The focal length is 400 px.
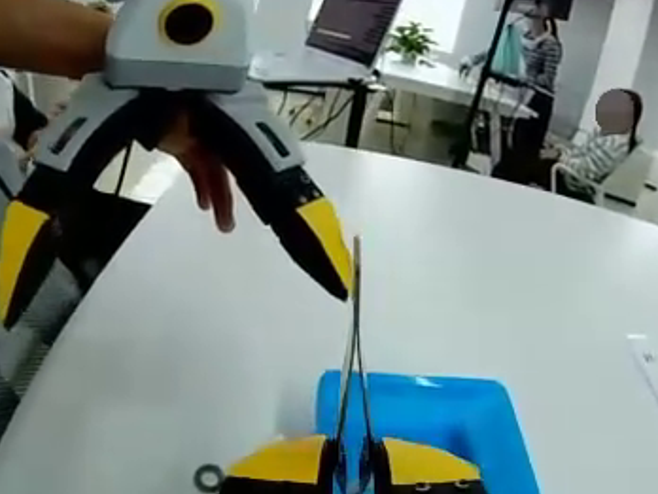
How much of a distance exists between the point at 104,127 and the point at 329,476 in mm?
168

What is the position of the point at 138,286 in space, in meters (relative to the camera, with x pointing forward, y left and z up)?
(0.334, 0.174, -0.035)

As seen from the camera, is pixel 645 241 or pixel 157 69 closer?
pixel 157 69

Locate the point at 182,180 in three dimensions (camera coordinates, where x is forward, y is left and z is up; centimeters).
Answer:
(52.2, 20.3, 9.2)

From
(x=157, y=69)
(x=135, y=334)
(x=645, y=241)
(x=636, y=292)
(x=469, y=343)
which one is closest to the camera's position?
(x=157, y=69)

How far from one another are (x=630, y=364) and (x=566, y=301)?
0.380 feet

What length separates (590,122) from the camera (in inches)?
133.69

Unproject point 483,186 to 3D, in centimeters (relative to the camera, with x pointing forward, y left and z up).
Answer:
(70.2, -28.6, 11.5)

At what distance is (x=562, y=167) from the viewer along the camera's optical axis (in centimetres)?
178.4

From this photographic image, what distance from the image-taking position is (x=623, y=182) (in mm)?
3105

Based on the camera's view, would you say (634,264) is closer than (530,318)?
No

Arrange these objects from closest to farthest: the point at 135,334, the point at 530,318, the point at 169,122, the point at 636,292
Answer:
the point at 169,122
the point at 135,334
the point at 530,318
the point at 636,292

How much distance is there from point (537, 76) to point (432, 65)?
1482 mm

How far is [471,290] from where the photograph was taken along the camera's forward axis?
41.1 centimetres

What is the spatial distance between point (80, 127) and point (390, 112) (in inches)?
141.14

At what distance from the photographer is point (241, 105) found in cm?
20.6

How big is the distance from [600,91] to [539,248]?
13.384ft

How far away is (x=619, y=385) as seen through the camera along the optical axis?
1.011ft

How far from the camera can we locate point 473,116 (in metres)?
1.827

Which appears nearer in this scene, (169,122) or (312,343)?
(169,122)

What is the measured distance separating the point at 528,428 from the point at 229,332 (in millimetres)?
252

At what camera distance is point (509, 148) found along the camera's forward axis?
222.3cm

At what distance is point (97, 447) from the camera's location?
0.656 ft
